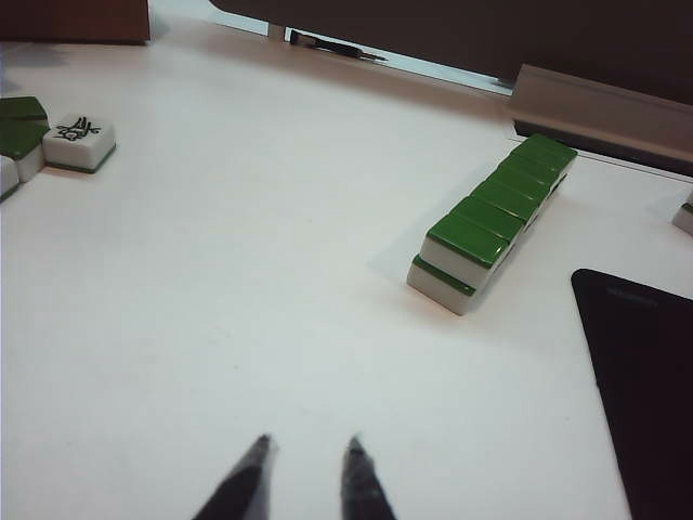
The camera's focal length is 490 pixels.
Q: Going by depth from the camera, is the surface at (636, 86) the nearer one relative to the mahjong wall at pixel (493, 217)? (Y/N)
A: N
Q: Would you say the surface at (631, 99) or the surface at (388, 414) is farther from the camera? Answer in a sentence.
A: From the camera's viewpoint, the farther of the surface at (631, 99) and the surface at (388, 414) is the surface at (631, 99).
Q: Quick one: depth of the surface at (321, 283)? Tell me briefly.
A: The surface at (321, 283) is at a depth of 30.8 cm.
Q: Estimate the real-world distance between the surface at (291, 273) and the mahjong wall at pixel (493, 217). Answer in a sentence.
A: The Euclidean distance from the surface at (291, 273) to the mahjong wall at pixel (493, 217) measures 13.7 cm.
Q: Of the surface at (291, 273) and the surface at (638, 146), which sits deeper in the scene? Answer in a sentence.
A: Seen from the camera, of the surface at (291, 273) and the surface at (638, 146) the further one is the surface at (638, 146).
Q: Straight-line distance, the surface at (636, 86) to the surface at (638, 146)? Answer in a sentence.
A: In the real scene, the surface at (636, 86) and the surface at (638, 146) are separated by 7.9 cm, point to point.
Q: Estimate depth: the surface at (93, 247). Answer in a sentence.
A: The range from the camera to the surface at (93, 247) is 29.2 cm.
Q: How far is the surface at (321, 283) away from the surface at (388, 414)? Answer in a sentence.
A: The Euclidean distance from the surface at (321, 283) to the surface at (388, 414) measures 9.7 cm.
